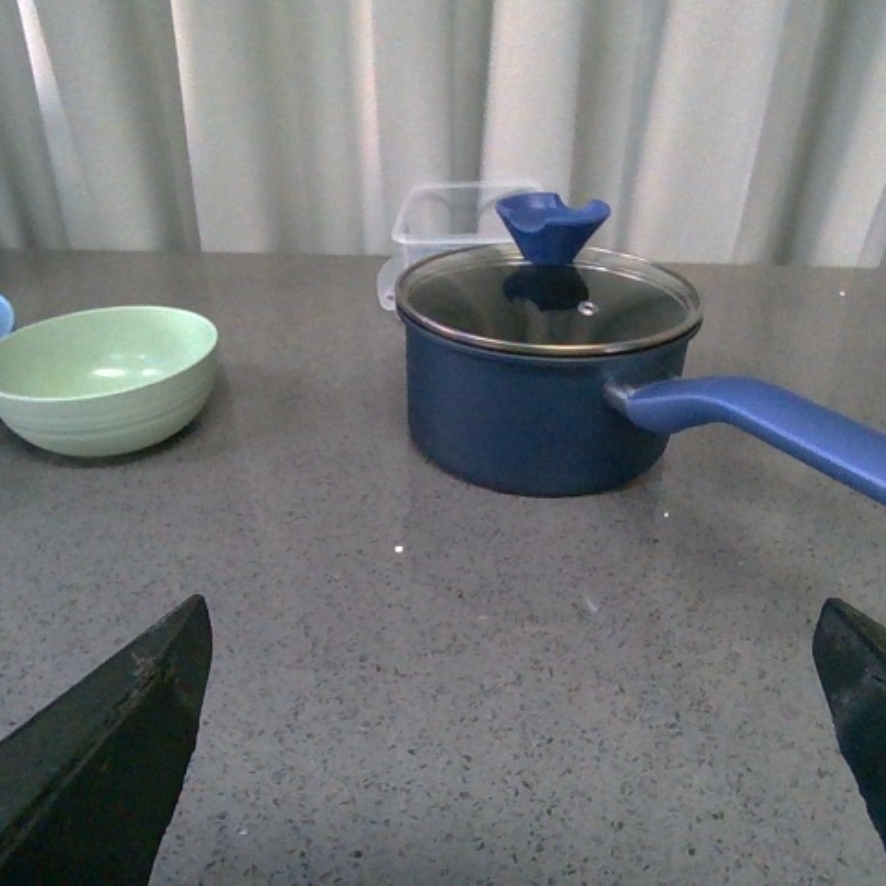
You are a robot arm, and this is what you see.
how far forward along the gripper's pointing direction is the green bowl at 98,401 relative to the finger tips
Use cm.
Roughly 25.9 cm ahead of the tips.

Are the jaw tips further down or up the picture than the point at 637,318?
In the picture, the jaw tips appear further down.

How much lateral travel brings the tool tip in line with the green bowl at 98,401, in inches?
I'd say 7.1 in left.

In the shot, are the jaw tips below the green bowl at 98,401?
Yes.

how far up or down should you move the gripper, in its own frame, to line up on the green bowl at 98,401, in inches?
You'd move 3.7 in down.

